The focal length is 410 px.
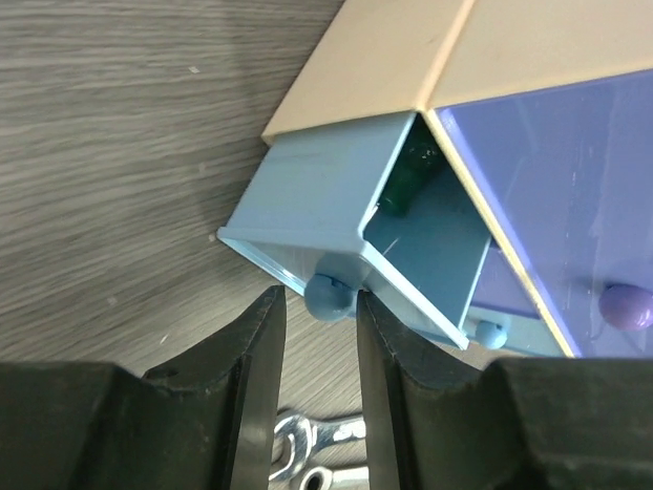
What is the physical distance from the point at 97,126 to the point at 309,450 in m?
0.17

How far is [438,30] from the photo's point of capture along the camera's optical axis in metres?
0.13

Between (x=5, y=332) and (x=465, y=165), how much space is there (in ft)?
0.49

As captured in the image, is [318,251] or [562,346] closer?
[318,251]

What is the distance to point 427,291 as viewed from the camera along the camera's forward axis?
16.5 centimetres

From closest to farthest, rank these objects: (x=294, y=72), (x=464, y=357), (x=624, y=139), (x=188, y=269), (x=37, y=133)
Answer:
(x=624, y=139) → (x=37, y=133) → (x=188, y=269) → (x=294, y=72) → (x=464, y=357)

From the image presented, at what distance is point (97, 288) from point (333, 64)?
4.79 inches

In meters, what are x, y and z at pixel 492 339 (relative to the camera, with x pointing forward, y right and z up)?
(0.257, 0.104, -0.059)

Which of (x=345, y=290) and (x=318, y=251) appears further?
(x=345, y=290)

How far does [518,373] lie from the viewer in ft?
0.12

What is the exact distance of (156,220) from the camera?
0.15 m

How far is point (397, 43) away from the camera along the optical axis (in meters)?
0.14

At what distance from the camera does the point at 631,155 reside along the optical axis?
0.10 meters

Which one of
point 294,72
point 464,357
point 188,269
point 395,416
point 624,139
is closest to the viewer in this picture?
point 395,416

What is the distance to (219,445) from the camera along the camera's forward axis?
0.06m

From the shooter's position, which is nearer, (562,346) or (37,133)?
(37,133)

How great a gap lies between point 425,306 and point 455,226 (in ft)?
0.18

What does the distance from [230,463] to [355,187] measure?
7.9 centimetres

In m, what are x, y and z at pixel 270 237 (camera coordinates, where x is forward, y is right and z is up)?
(0.135, -0.018, 0.002)

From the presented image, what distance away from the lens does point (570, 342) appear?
0.745 ft

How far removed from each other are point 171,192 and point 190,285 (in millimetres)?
36

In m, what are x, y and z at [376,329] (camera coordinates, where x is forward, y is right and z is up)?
(0.102, 0.012, -0.021)

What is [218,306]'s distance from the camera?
16.8 centimetres
